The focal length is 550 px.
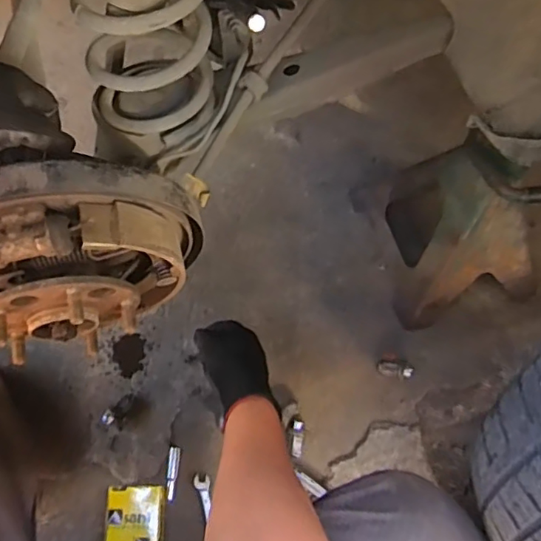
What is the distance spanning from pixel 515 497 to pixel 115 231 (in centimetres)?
33.9

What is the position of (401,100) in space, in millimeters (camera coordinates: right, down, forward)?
(269, -352, 1117)

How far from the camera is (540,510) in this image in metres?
0.364

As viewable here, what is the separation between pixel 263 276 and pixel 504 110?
18.05 inches

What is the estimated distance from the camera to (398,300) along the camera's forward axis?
0.888 metres

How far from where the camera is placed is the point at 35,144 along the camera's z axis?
1.290 ft

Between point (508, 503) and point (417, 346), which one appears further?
point (417, 346)

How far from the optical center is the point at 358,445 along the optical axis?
2.654ft

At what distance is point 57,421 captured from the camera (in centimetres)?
80.4

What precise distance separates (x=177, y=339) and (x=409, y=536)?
0.493m

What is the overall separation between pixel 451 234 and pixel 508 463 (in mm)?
440

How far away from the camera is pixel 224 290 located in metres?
0.885

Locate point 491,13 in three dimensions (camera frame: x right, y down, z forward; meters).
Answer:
(0.208, -0.242, 0.506)

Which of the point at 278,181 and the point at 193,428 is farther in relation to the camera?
the point at 278,181

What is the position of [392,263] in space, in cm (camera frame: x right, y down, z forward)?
(20.0, -1.5, 92.4)

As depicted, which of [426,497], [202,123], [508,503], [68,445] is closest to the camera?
[508,503]

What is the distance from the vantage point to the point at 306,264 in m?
0.921

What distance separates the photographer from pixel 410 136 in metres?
1.043

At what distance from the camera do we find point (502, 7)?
49.3cm

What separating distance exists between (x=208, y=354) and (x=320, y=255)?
0.393 m

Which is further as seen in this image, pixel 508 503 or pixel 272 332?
pixel 272 332

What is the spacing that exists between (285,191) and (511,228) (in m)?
0.364

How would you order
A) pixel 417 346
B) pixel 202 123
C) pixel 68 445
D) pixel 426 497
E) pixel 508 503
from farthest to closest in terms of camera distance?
pixel 417 346
pixel 68 445
pixel 202 123
pixel 426 497
pixel 508 503
